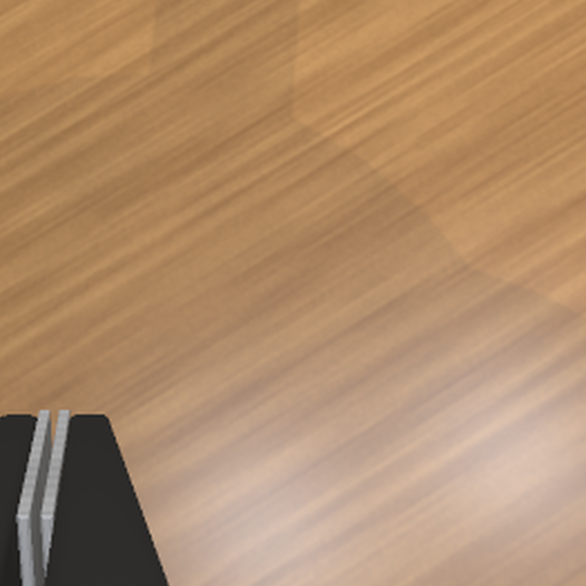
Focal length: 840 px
For this image, determine the depth of the surface at <112, 21>. Measure in millimetres. A rough figure will do. Leave out the unit. -> 107
Are the camera and the surface at <154, 264> separated by more than 50 millimetres? (Y/N) -> Y
I want to know how far the surface at <154, 264> is from the surface at <157, 339>. Measure in millimetres. A rough figure will do. Leave out the unit. -> 9
the depth at the surface at <52, 18>, in millimetres? A rough figure will do. Leave out the unit. -> 107
The surface at <52, 18> to the surface at <446, 288>, how far, in millimetres? A rough figure will do. Leave out the unit. -> 61
depth of the surface at <70, 386>
Measure in millimetres. A rough figure will do. Leave out the unit. -> 96
What's the distance to the surface at <446, 288> from the camera position, in millimetres? A rough figure will do. Leave out the unit. -> 99
What's the z-distance of the surface at <157, 328> from the camera, in millimetres? A rough figure will do. Leave out the unit. -> 98
